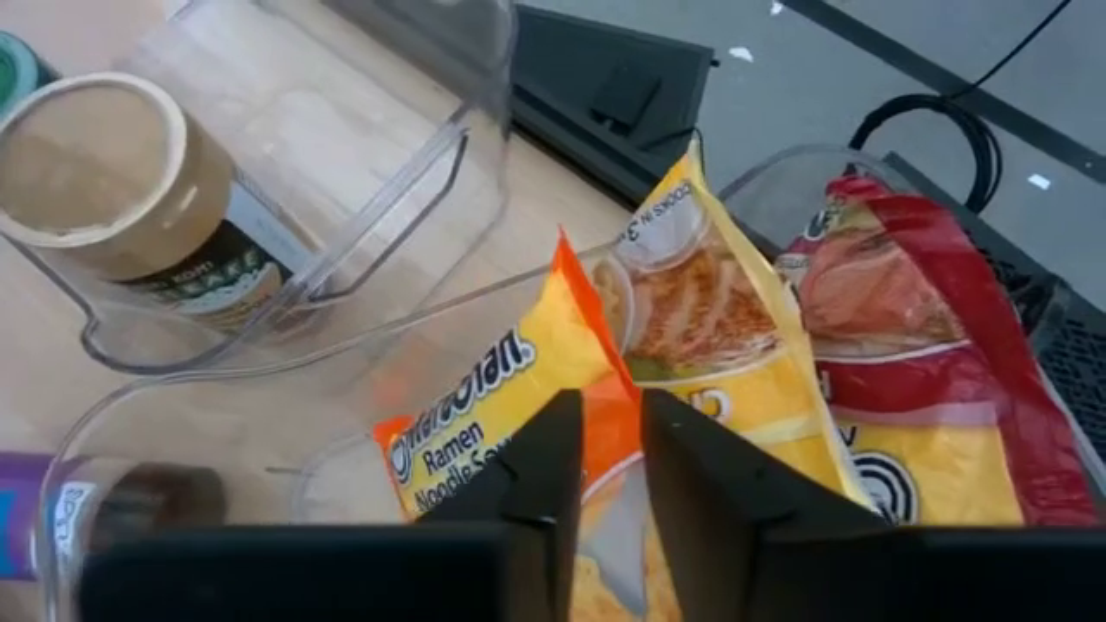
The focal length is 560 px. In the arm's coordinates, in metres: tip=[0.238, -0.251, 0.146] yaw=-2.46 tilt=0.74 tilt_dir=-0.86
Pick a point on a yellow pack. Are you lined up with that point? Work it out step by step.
Yellow pack: pixel (726, 346)
Spot straight below the gripper: (601, 439)
Gap right in the image ≈ 0.034 m
Gap up in the image ≈ 0.024 m
Image right, in the arm's axes = (cos(yaw), sin(yaw)) = (cos(-2.46), sin(-2.46)) = (-0.777, -0.630)
Image up, in the arm's axes = (-sin(yaw), cos(yaw)) = (0.630, -0.777)
Move = gap right × image right + gap up × image up = 0.034 × (-0.777, -0.630) + 0.024 × (0.630, -0.777) = (-0.011, -0.040) m
Target = tip + move = (0.238, -0.251) + (-0.011, -0.040) = (0.227, -0.291) m
Distance to move = √((-0.011)² + (-0.040)²) = 0.041 m
Lined up (within 0.02 m)? 0.041 ≥ 0.02, so no
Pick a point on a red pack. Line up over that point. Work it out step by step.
Red pack: pixel (899, 311)
Spot straight below the gripper: (601, 439)
Gap right in the image ≈ 0.076 m
Gap up in the image ≈ 0.031 m
Image right, in the arm's axes = (cos(yaw), sin(yaw)) = (cos(-2.46), sin(-2.46)) = (-0.777, -0.630)
Image up, in the arm's axes = (-sin(yaw), cos(yaw)) = (0.630, -0.777)
Move = gap right × image right + gap up × image up = 0.076 × (-0.777, -0.630) + 0.031 × (0.630, -0.777) = (-0.040, -0.072) m
Target = tip + move = (0.238, -0.251) + (-0.040, -0.072) = (0.198, -0.323) m
Distance to move = √((-0.040)² + (-0.072)²) = 0.082 m
Lined up already (within 0.02 m)? 0.082 ≥ 0.02, so no
